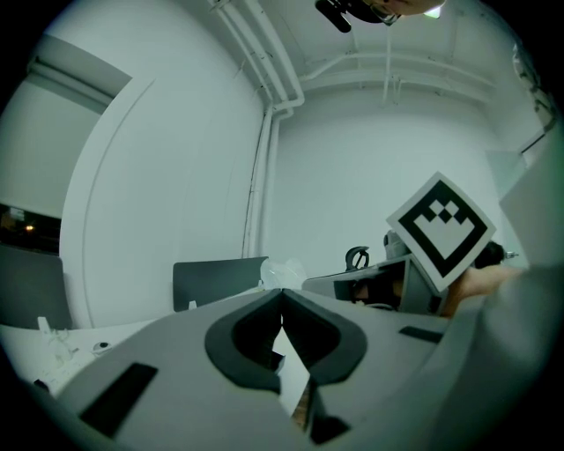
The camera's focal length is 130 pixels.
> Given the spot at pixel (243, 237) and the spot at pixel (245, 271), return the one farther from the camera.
the spot at pixel (243, 237)
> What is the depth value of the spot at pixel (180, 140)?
21.5 inches
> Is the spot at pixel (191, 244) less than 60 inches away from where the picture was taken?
yes
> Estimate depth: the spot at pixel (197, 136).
25.2 inches
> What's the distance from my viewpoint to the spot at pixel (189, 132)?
23.0 inches
